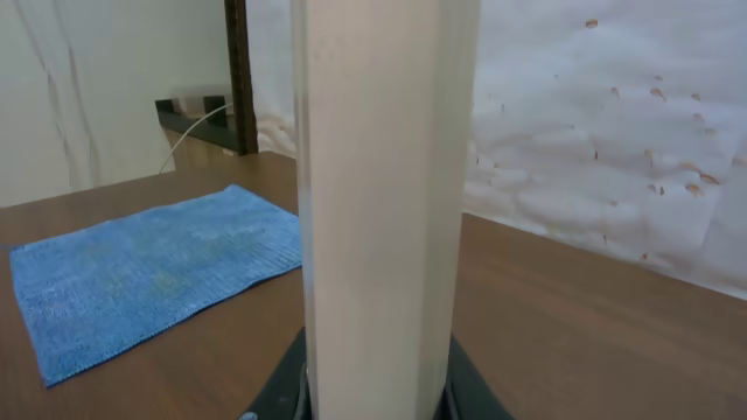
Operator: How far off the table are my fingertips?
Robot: I'd estimate 15.7 cm.
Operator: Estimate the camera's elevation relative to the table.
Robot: The camera is at 22.8 cm.
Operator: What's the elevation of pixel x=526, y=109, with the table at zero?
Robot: Its height is 15.0 cm.
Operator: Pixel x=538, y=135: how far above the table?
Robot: It's 12.1 cm up.
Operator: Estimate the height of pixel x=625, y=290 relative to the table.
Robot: It's 0.0 cm up.
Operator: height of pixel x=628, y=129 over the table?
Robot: It's 14.0 cm up.
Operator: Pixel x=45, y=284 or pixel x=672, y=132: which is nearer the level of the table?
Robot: It's pixel x=45, y=284.
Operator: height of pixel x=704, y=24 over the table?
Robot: It's 23.6 cm up.
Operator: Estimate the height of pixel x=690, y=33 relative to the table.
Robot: Its height is 22.9 cm.
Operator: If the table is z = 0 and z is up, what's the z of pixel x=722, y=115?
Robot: Its height is 16.2 cm.
